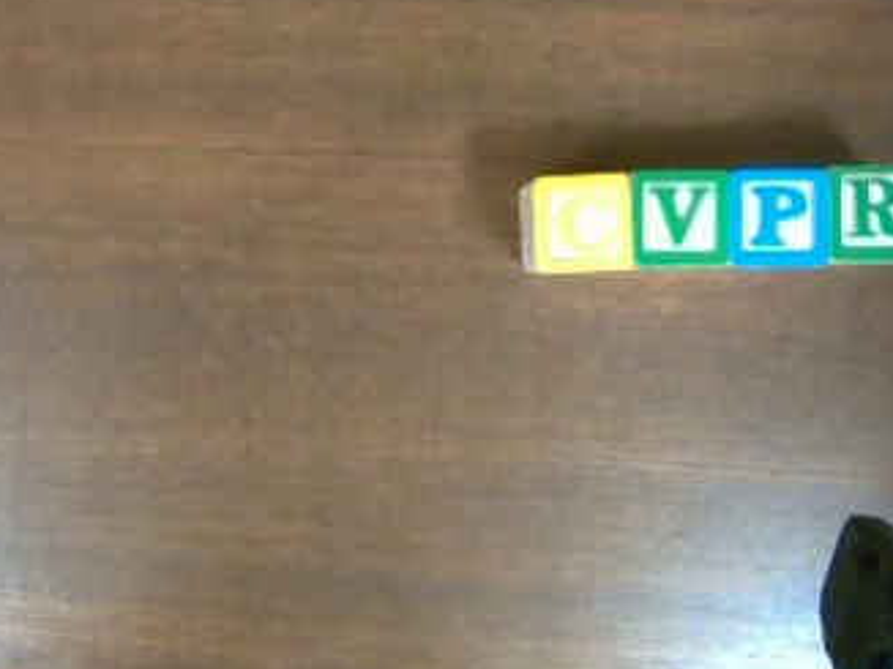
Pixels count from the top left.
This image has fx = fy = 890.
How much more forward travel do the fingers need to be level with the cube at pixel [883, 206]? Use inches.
7.3in
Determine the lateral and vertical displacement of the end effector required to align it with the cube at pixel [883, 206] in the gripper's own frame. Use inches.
6.7in to the right, 1.1in down
